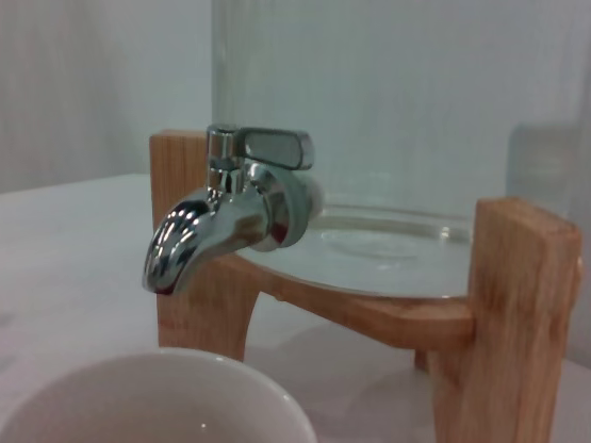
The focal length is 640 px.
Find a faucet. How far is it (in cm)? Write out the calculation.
Location: (252, 203)
Opposite edges: (192, 193), (292, 244)
Span in the image = √((292 − 192)² + (244 − 193)²) = 112 px
Actual span ≈ 4.2 cm
Depth = focal length × actual span ÷ span in the image = 640 × 4.2 ÷ 112 = 24.0 cm
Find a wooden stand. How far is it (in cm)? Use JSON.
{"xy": [490, 346], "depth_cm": 22.1}
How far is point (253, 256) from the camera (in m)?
0.26
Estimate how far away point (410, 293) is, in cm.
23.8
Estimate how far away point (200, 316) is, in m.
0.33
